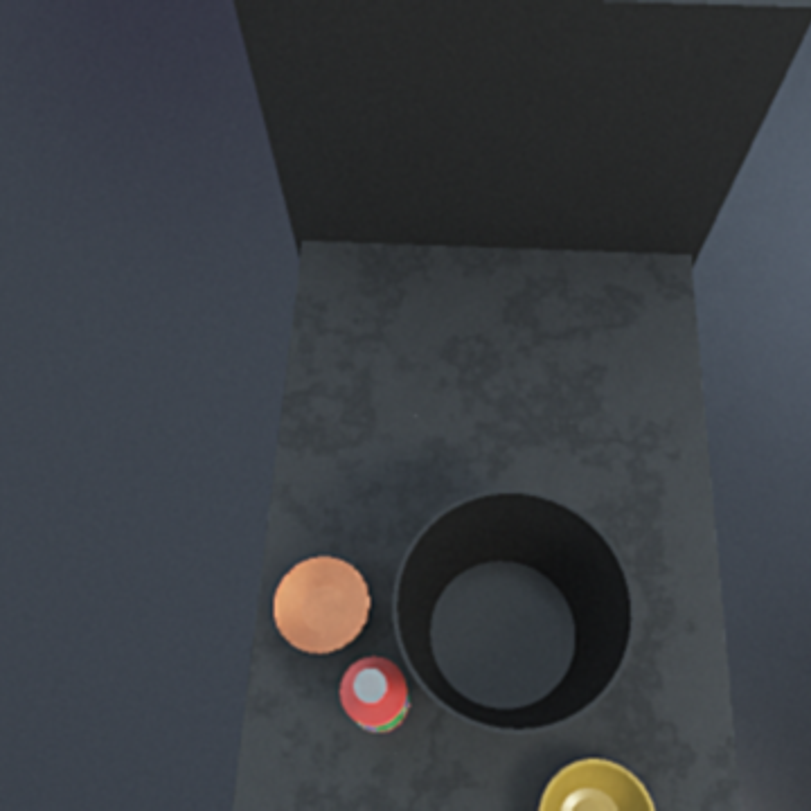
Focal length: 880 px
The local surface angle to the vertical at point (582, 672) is 15°.
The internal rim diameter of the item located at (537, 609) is 22.5 cm.
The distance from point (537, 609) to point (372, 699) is 25.4 cm.
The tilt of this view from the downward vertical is 24°.
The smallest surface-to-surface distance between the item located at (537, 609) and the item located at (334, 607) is 5.6 cm.
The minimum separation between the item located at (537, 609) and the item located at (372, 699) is 1.3 cm.
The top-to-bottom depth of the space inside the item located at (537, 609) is 15.6 cm.
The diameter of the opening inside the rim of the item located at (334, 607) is 10.3 cm.
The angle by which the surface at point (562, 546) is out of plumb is 12°.
